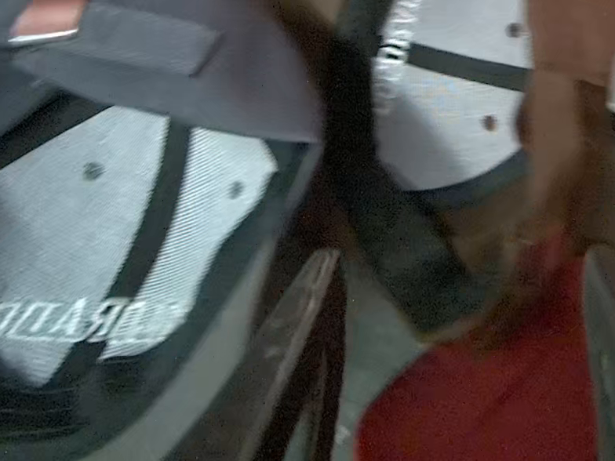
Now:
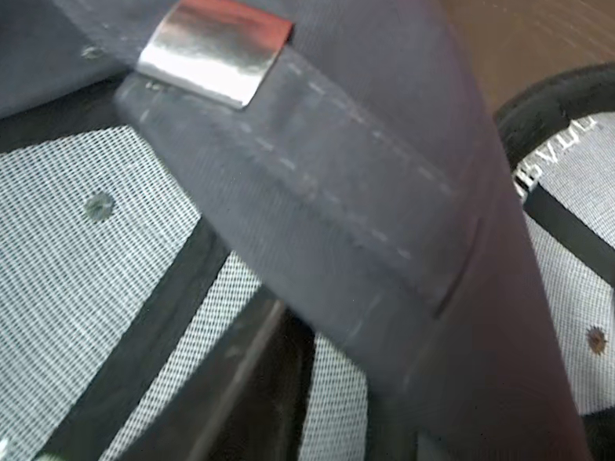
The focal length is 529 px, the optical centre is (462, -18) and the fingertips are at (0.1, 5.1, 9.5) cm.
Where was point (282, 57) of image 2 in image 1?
[89, 6]
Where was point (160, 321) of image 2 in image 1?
[157, 215]
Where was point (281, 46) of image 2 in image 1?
[86, 1]
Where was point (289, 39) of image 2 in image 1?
out of view
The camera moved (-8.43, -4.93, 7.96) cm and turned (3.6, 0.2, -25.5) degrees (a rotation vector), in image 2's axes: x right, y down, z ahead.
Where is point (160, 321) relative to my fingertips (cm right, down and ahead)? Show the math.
Same point in image 1: (157, 215)
Lens distortion: small
With the camera's turn undone = (157, 215) rotated by (-3.6, -0.2, 25.5) degrees = (68, 95)
Disparity in y = 95 - 321 = -226 px
Pixels from centre = 95 - (-18) = 113 px
Depth = (focal length × move down - pixels from centre × move ahead) / disparity = (529 × (-4.93) - 113 × 7.96) / (-226) = (-2607.97 - 899.48) / (-226) = -3507.45 / (-226) = 15.5 cm
Right of the camera ≈ -8.9 cm
Down from the camera ≈ 9.3 cm
Offset = (right, down, depth) - fingertips = (-8.9, 9.3, 15.5) - (0.1, 5.1, 9.5) = (-9.0, 4.2, 6.0) cm
Between the fingers? no
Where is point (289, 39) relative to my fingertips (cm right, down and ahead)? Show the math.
Same point in image 1: out of view, so can't triangulate
Depth ≈ 8.2 cm
Right of the camera = (x - centre x) × depth / focal length = (289 - 462) × 8.2 / 529 = -2.7 cm
Down from the camera = (y - centre y) × depth / focal length = (39 - (-18)) × 8.2 / 529 = 0.9 cm
Offset = (right, down, depth) - fingertips = (-2.7, 0.9, 8.2) - (0.1, 5.1, 9.5) = (-2.8, -4.2, -1.3) cm
Between the fingers? no
